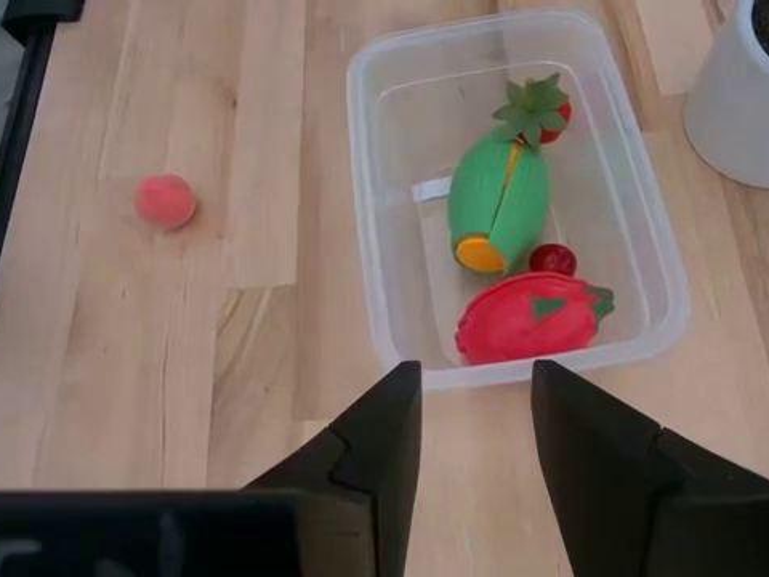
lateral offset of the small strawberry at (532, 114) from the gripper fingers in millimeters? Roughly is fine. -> From here, 37 millimeters right.
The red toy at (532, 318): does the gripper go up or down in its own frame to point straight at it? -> You'd move down.
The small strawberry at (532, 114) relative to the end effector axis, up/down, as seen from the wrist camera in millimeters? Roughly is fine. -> 48 millimeters up.
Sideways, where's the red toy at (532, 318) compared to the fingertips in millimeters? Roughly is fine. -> Looks like 32 millimeters right.
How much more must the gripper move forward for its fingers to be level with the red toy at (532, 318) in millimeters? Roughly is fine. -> The red toy at (532, 318): 118 millimeters.
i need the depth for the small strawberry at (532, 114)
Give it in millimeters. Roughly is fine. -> Depth: 265 millimeters.
